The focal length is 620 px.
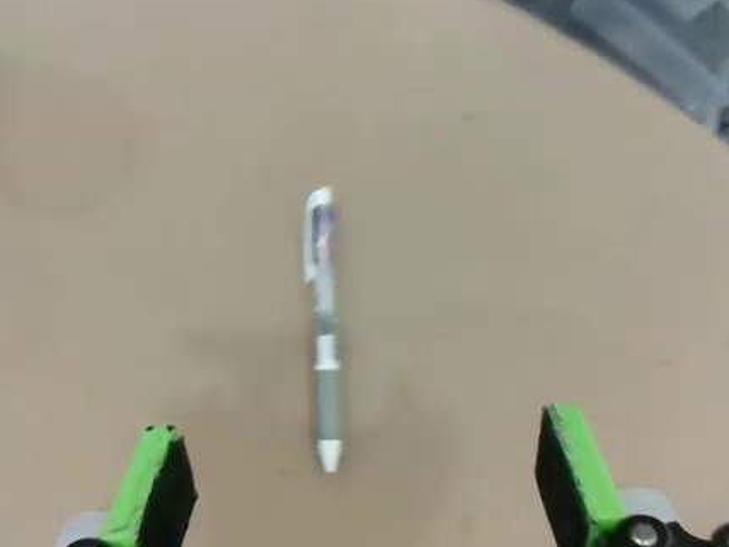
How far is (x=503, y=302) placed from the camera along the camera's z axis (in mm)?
333

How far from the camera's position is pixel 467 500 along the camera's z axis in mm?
309

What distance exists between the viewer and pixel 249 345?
0.300 meters

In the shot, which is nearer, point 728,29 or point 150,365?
point 150,365

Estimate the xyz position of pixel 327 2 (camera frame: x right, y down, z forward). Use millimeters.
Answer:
(-21, -162, 347)

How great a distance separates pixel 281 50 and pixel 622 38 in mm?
1488

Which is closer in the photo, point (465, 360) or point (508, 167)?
point (465, 360)

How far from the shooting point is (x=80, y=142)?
300mm

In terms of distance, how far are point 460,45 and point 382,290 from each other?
16.2 cm

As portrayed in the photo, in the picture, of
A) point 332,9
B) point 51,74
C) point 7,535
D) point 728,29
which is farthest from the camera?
point 728,29

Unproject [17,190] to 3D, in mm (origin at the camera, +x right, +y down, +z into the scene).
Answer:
(-181, -45, 288)

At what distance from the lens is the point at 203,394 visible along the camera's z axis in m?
0.290

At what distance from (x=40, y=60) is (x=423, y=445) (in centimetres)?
29.9

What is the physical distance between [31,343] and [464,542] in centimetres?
24.5

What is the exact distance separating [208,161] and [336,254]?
0.083 m

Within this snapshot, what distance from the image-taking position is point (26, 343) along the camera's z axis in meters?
0.275

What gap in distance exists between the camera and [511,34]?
0.371 meters

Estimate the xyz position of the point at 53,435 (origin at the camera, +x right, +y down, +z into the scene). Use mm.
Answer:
(-152, 79, 270)

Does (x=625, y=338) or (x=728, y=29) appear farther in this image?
(x=728, y=29)

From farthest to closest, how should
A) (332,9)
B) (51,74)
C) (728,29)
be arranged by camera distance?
(728,29) > (332,9) > (51,74)

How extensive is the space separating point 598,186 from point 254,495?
267 mm

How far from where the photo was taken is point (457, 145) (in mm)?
345

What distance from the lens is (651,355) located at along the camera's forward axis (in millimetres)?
349
